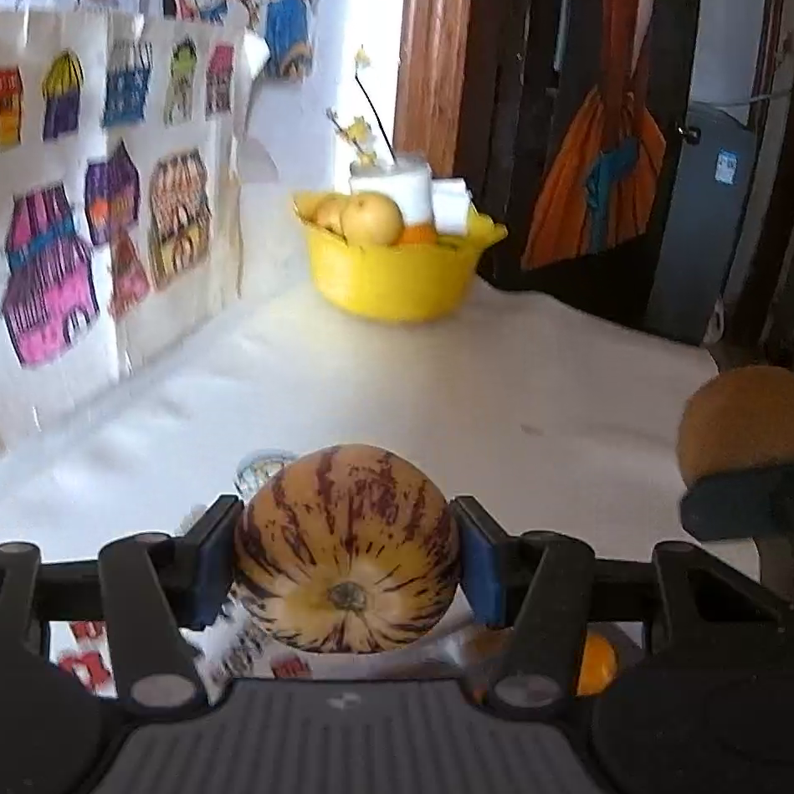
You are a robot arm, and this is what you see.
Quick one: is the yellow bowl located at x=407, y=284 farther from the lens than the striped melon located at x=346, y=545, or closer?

farther

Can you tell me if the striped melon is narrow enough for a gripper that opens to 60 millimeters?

yes

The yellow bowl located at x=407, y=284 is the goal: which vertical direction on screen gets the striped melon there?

up

